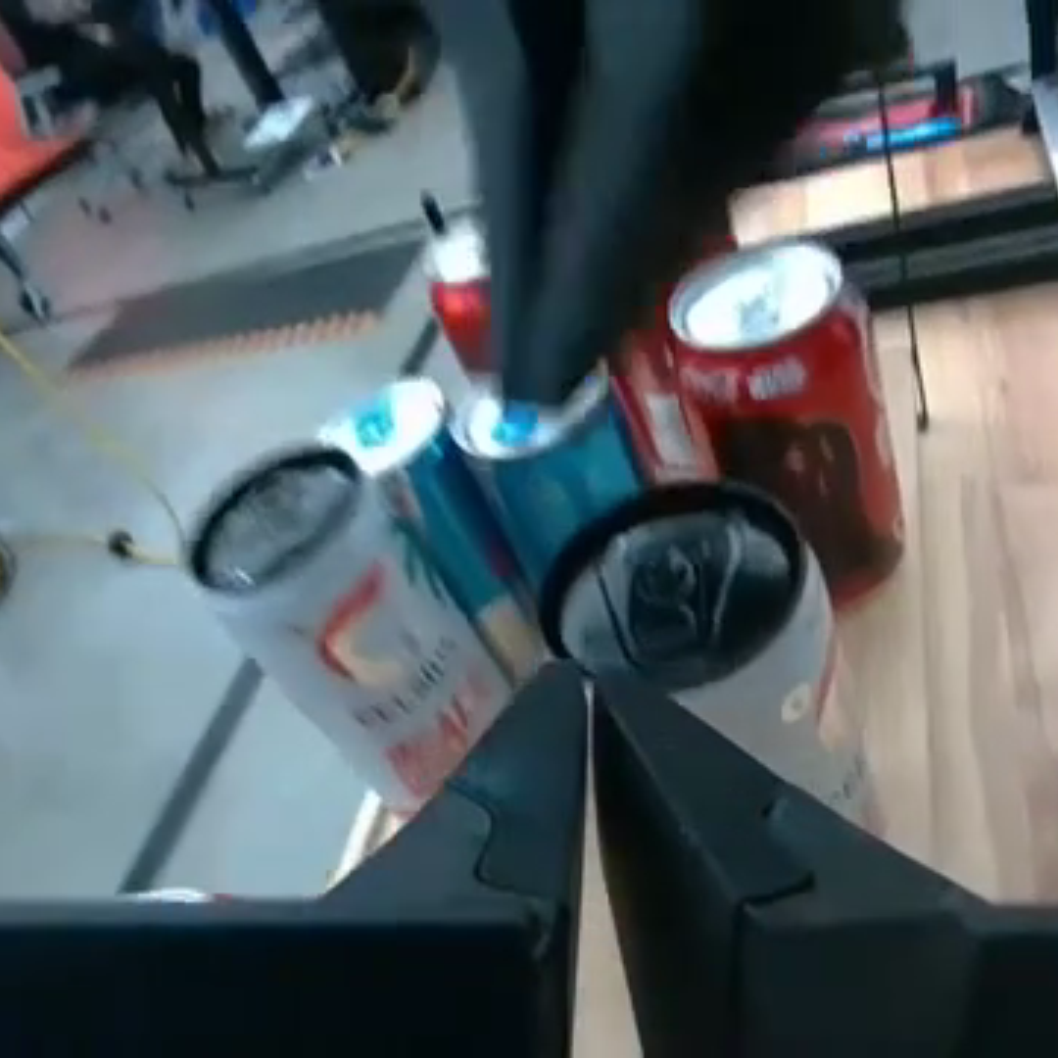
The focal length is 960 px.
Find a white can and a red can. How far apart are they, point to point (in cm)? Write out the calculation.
White can: pixel (310, 568), depth ≈ 24.0 cm
Red can: pixel (774, 351), depth ≈ 28.2 cm
Gap across the image ≈ 14.4 cm
Depth gap = 28.2 - 24.0 = 4.2 cm
Total distance = √(gap across the image² + depth gap²) = √(14.4² + 4.2²) = 15.0 cm
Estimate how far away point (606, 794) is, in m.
0.090
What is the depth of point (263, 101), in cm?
420.8
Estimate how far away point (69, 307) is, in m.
3.951
